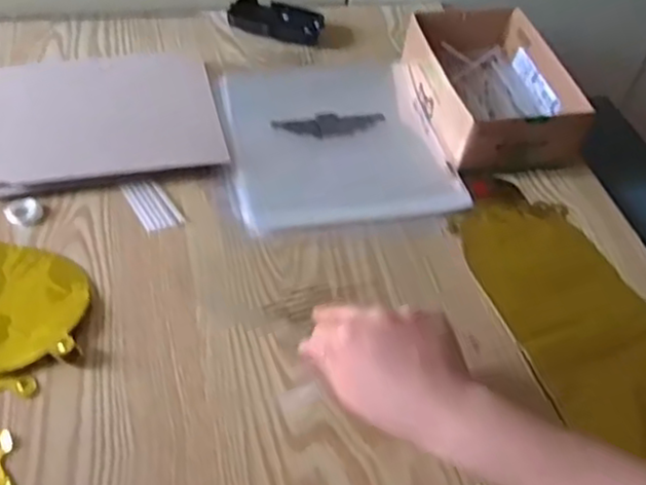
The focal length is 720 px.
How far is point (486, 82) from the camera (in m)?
0.683
